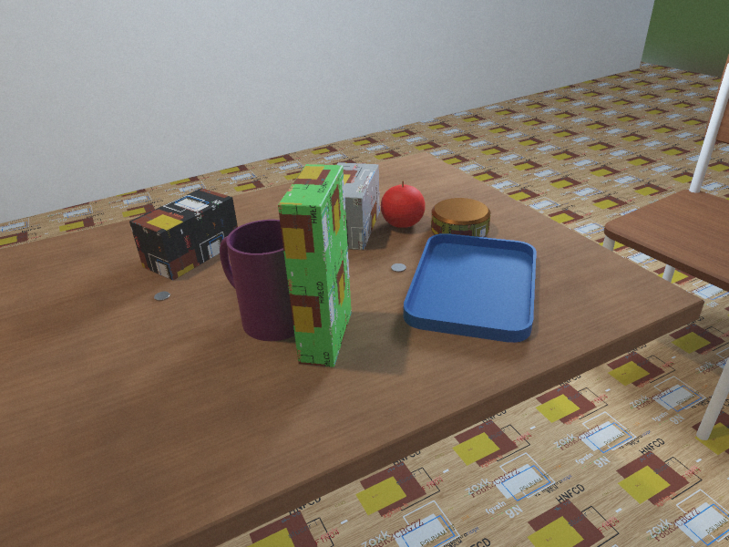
<question>From the camera, how far is the mug seen at <259, 279>?
A. 877 mm
B. 568 mm</question>
<answer>B.</answer>
<question>From the viewpoint of this shot, is the box seen at <183, 232> under 400 mm away?
A. Yes
B. No</question>
<answer>B.</answer>
<question>Depth-wise, point <164, 254> or point <323, 293>: which comes first?
A. point <323, 293>
B. point <164, 254></question>
<answer>A.</answer>
<question>The can seen at <460, 217> vs point <337, 285>: how much deeper into the scene is the first?
A. 566 mm
B. 346 mm
C. 926 mm
D. 212 mm</question>
<answer>D.</answer>
<question>Which one is closer to the lens, point <476, 524> or point <249, 250>, in this image?
A. point <249, 250>
B. point <476, 524></question>
<answer>A.</answer>
<question>Could you estimate how far point <141, 375> is from the camera?
A. 572 mm
B. 1267 mm
C. 851 mm</question>
<answer>A.</answer>
<question>Point <279, 299> — depth?
A. 585 mm
B. 923 mm</question>
<answer>A.</answer>
